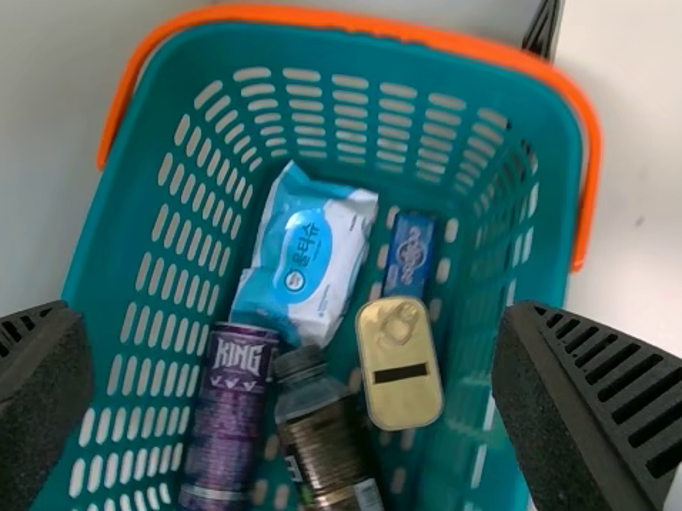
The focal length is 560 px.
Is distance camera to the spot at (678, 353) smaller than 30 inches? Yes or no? yes
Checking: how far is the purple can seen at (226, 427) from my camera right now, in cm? 41.6 centimeters
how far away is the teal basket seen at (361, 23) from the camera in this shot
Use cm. 34.3 centimeters
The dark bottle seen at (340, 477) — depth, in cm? 39.3 centimeters
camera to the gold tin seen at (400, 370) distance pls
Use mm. 429 millimeters
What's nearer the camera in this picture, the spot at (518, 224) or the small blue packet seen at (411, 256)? the spot at (518, 224)
